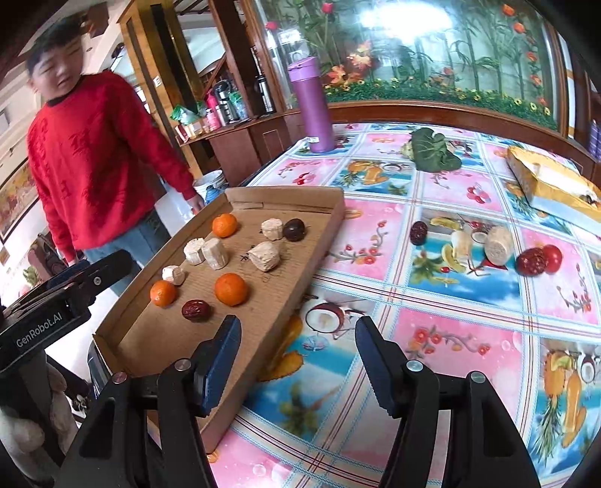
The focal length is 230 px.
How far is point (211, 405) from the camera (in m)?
0.07
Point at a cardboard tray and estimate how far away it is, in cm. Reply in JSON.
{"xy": [138, 338], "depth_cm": 21.7}
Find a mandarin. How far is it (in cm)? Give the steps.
Pixel: (230, 287)
Opposite edges: (219, 277), (243, 302)
Size in pixels = √((243 − 219)² + (302 − 277)²) = 35 px
Real size ≈ 3.2 cm
Depth = focal length × real size ÷ size in pixels = 230 × 3.2 ÷ 35 = 21.0 cm
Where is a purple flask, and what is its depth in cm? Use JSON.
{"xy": [303, 73], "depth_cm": 34.9}
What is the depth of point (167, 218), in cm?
243.9
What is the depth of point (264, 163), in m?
1.49
